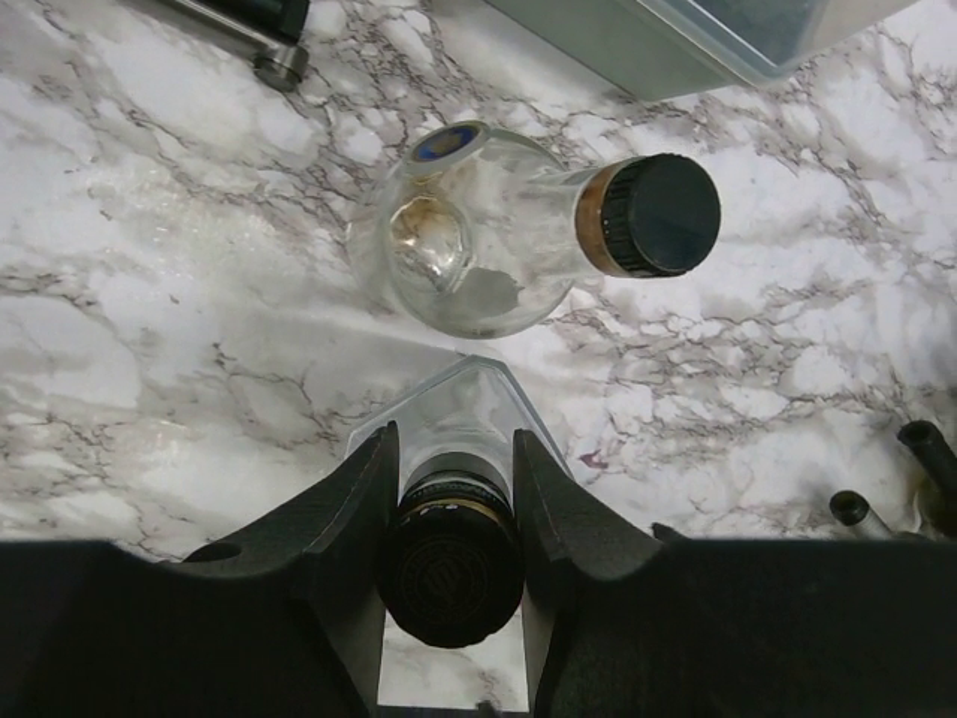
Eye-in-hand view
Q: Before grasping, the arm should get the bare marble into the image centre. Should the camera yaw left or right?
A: left
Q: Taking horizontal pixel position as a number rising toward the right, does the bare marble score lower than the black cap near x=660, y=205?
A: yes
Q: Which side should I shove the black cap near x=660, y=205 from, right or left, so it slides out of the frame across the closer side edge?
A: left
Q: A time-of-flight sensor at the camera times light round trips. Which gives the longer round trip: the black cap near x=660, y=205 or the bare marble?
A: the bare marble
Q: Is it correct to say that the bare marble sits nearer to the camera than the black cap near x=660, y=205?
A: no
